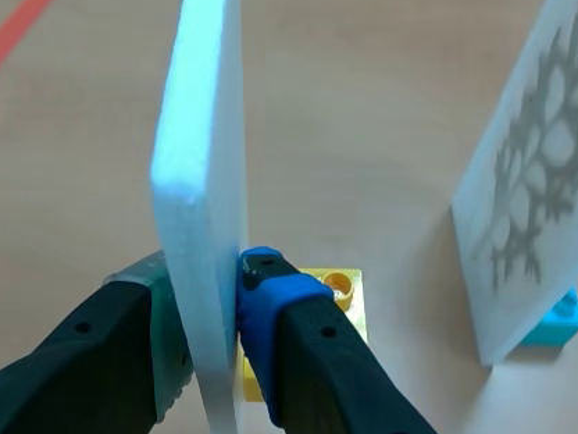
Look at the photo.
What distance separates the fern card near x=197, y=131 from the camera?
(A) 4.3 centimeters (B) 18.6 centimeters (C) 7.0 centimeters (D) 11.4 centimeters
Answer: (C)
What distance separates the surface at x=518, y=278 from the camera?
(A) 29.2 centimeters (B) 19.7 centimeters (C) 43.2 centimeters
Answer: (B)
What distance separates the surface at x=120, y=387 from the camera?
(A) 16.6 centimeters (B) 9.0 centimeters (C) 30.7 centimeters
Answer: (B)
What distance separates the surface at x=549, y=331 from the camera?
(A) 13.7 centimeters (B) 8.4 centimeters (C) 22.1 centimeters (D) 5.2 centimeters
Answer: (C)
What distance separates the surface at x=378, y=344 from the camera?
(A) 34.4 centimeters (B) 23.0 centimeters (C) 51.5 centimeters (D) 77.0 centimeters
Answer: (B)
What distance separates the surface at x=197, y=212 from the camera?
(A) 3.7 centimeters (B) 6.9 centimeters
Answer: (B)
